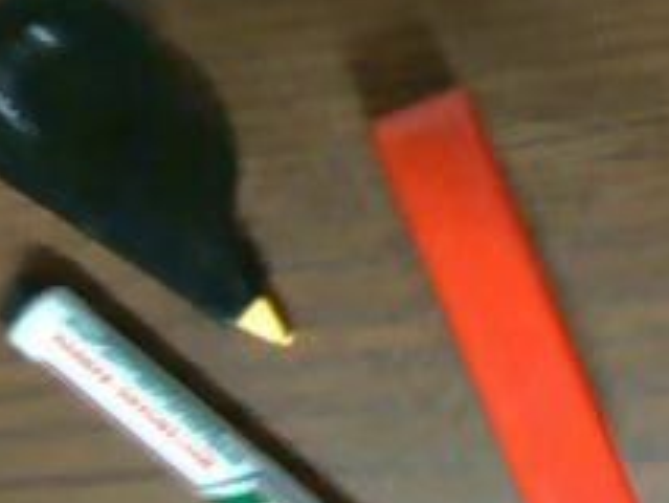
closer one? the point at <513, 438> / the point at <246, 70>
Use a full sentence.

Comparing how far the point at <513, 438> and the point at <246, 70> are from the camera, the nearer is the point at <513, 438>.

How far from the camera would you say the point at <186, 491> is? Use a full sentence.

The z-distance from the camera to the point at <186, 491> is 23.2 centimetres.

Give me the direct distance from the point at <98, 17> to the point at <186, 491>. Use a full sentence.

The direct distance between the point at <98, 17> and the point at <186, 491> works out to 10.6 centimetres.

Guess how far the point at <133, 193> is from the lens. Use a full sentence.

The camera depth at the point at <133, 193> is 21.8 centimetres.

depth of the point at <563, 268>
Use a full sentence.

The point at <563, 268> sits 22.7 centimetres from the camera.

